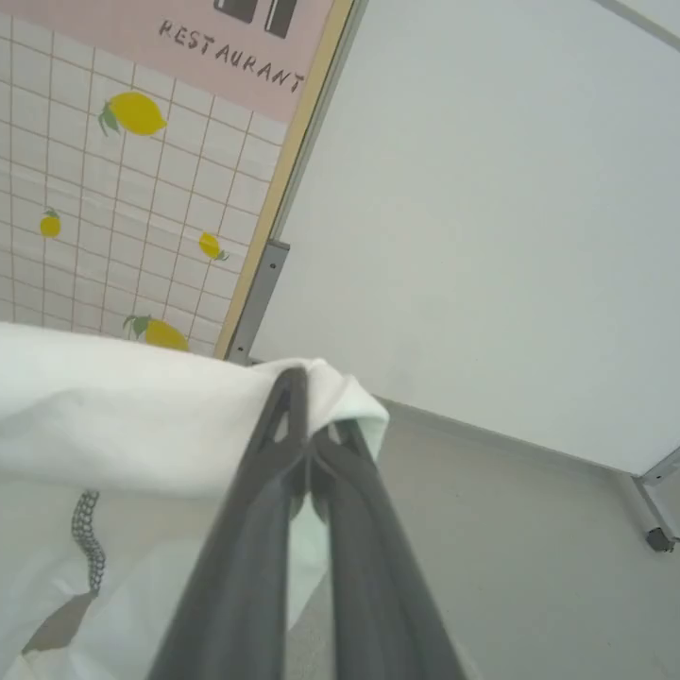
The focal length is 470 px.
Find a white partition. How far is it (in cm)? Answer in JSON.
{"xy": [535, 235], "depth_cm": 84.3}
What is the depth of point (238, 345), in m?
1.002
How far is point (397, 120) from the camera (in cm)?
74.0
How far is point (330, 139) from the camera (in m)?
0.764
